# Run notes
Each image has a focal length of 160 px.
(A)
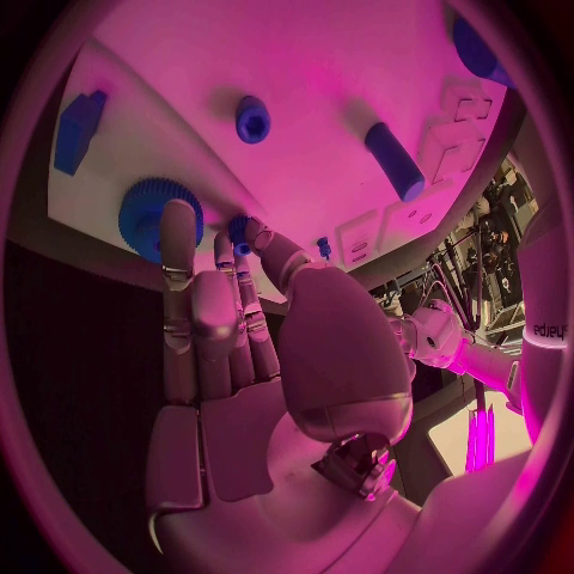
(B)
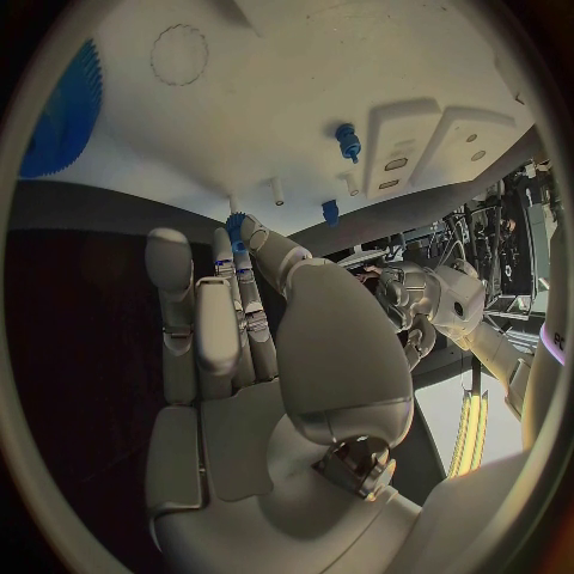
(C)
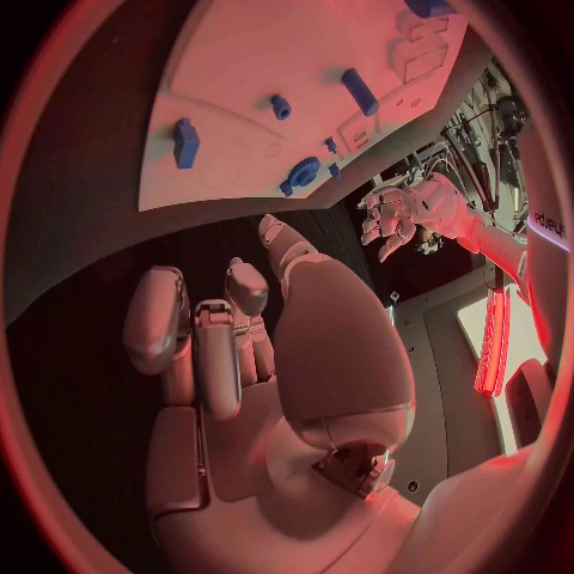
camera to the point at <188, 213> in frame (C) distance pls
Approximately 7.6 inches.

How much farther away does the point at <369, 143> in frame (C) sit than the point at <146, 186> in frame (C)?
Something like 5.6 inches.

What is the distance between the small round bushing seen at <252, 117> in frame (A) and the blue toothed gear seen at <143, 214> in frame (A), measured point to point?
Around 3.0 inches.

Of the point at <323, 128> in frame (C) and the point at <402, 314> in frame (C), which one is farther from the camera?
The point at <402, 314> in frame (C) is the farther one.

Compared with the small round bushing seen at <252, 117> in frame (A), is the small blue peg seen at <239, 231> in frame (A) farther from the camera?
yes

